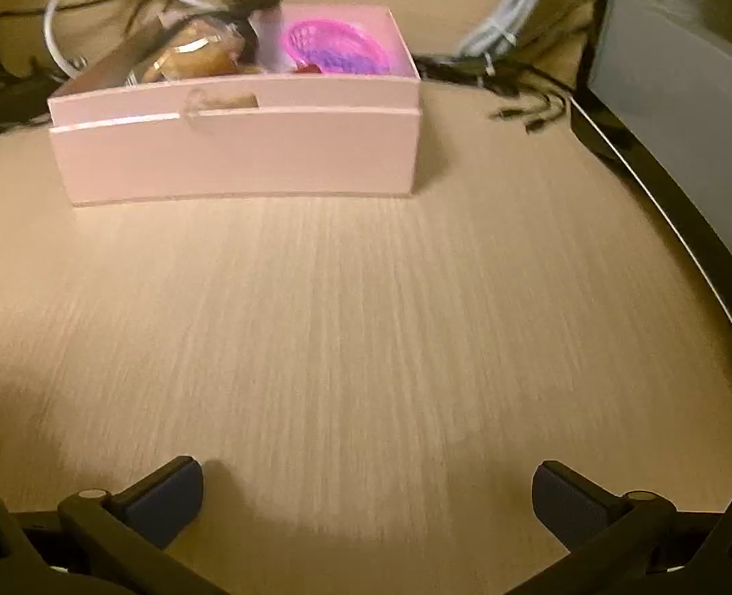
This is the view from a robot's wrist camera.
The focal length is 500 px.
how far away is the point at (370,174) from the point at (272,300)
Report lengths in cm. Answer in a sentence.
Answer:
The vector from the point at (272,300) to the point at (370,174) has a length of 8.9 cm.
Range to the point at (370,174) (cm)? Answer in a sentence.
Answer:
The point at (370,174) is at a depth of 25.8 cm.
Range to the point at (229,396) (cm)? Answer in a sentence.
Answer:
From the lens, the point at (229,396) is about 17.7 cm away.
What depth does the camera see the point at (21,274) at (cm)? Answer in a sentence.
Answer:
From where the picture was taken, the point at (21,274) is about 22.2 cm away.
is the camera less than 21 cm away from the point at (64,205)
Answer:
no
